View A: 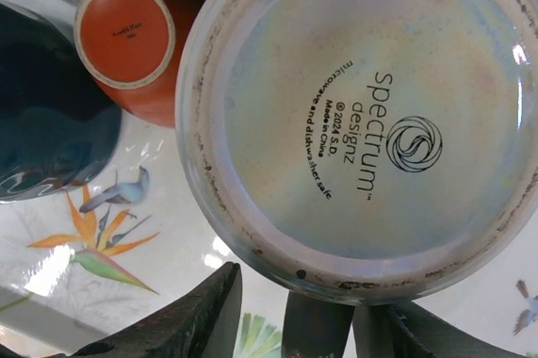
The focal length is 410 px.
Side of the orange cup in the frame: left.
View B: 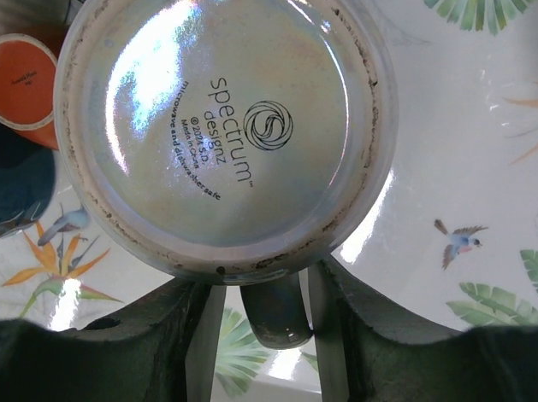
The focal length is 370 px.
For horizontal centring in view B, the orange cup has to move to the right.
